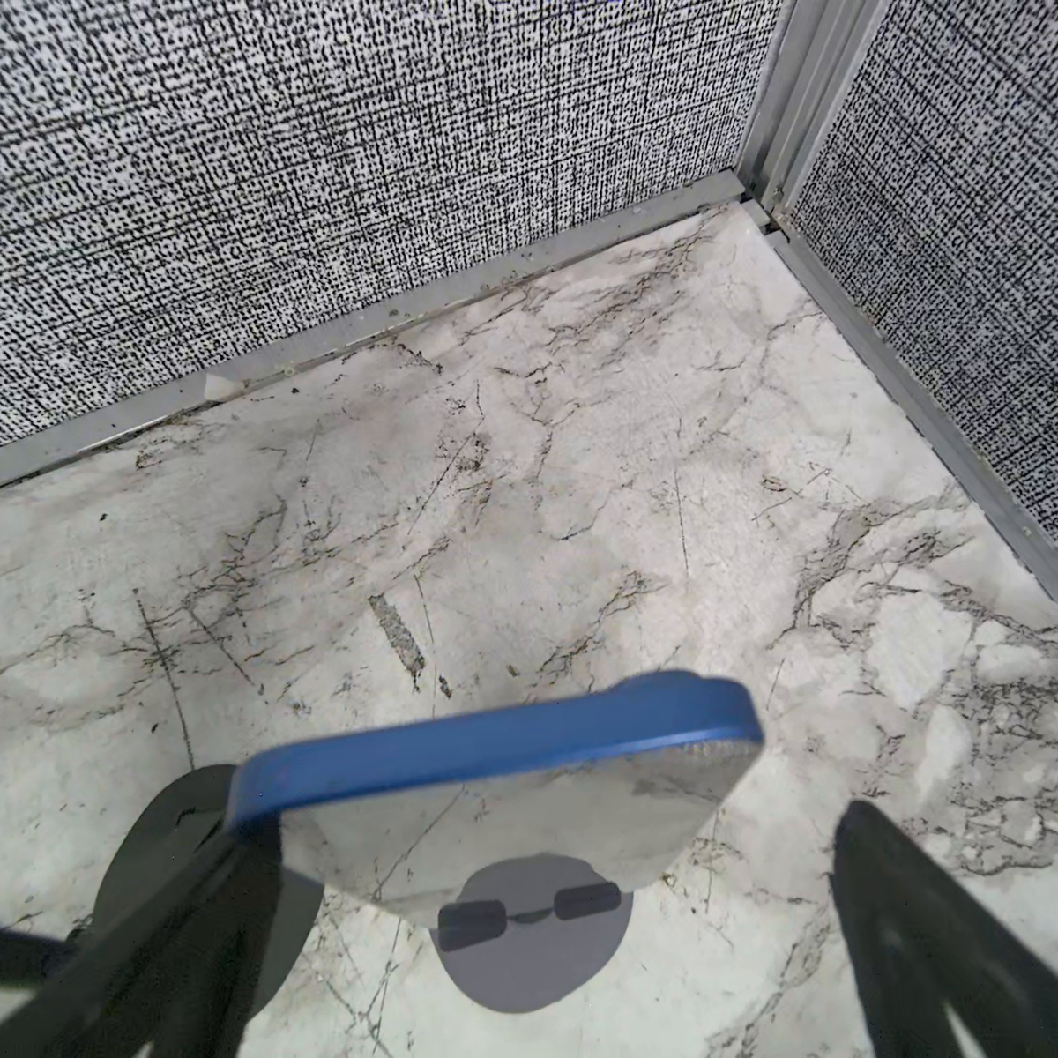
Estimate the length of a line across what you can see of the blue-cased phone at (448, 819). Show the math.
Actual size ≈ 6.6 cm
Edges: (284, 852), (752, 760)
Size in the image = sqrt((752 - 284)^2 + (852 - 760)^2) = 477 px
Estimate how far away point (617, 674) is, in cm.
26.7
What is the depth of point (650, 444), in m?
0.312
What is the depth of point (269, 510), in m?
0.289
